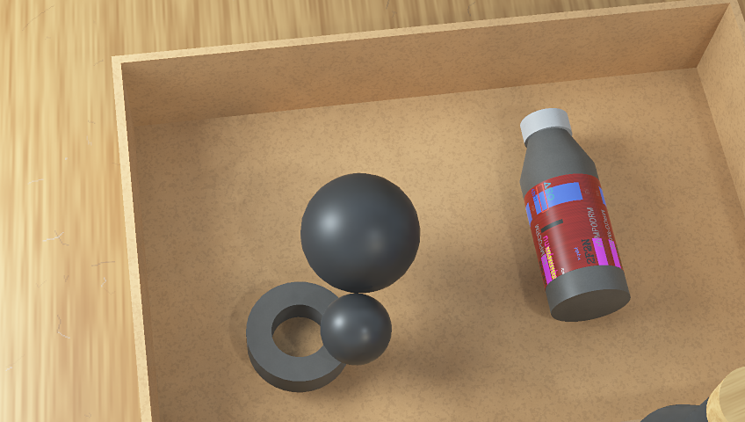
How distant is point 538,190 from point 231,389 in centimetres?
21.3

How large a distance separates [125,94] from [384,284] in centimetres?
19.1

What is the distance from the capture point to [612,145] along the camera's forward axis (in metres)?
0.822

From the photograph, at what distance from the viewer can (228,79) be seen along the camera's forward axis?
2.548 ft

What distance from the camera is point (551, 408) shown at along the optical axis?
2.427ft

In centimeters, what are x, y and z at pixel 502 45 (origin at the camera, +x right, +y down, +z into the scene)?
(8.0, -10.2, 79.1)

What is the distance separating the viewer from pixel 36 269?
30.03 inches

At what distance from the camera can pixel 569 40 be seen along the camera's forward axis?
79.9cm

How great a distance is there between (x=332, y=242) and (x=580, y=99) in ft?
0.768

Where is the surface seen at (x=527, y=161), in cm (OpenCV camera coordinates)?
(9.4, -3.0, 77.7)

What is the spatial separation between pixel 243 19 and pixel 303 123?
9.0 centimetres

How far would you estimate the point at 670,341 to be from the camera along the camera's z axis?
2.504 feet

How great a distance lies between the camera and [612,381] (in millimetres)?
750

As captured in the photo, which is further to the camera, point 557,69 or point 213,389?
point 557,69

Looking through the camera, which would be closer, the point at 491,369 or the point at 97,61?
the point at 491,369

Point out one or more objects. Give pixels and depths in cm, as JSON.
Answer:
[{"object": "bottle", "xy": [569, 221], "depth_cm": 74.3}]

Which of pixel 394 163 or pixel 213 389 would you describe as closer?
pixel 213 389

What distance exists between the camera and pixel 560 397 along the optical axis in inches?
29.25
